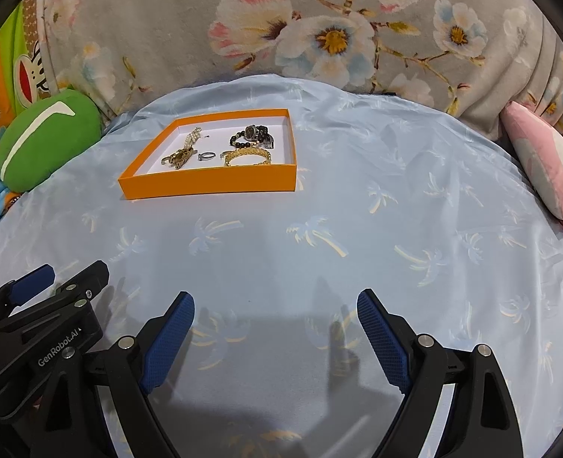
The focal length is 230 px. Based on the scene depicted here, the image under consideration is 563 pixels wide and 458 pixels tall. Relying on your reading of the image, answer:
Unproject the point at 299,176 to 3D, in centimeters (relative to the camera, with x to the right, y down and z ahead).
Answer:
(2.2, -6.1, 26.3)

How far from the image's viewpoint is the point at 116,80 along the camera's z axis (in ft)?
1.264

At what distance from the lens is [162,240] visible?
0.191 m

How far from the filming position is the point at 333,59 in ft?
1.284

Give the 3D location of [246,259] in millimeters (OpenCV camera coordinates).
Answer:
(-27, 24, 176)

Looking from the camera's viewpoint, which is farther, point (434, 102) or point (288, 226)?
point (434, 102)

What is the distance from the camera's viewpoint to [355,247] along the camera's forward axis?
0.184 meters

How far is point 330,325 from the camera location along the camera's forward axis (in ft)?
0.445

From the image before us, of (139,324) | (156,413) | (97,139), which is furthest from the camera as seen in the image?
(97,139)

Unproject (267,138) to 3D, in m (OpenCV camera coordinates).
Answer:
(-0.020, -0.132, 0.320)

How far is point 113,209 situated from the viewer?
227 millimetres

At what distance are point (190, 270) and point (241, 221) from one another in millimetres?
66

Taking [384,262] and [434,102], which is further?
[434,102]

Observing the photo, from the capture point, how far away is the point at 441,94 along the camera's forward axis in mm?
398

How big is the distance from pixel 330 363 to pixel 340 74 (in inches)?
21.05

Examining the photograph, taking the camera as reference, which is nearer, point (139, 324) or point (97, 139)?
point (139, 324)

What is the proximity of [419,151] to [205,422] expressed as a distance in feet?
1.320

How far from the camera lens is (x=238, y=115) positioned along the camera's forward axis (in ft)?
1.201

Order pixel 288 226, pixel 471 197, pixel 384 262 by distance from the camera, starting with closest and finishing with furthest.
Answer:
pixel 384 262
pixel 288 226
pixel 471 197

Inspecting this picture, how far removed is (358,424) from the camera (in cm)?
8.7

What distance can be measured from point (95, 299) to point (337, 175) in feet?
0.923

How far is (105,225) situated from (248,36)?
44.4 cm

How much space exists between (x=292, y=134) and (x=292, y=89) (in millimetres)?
183
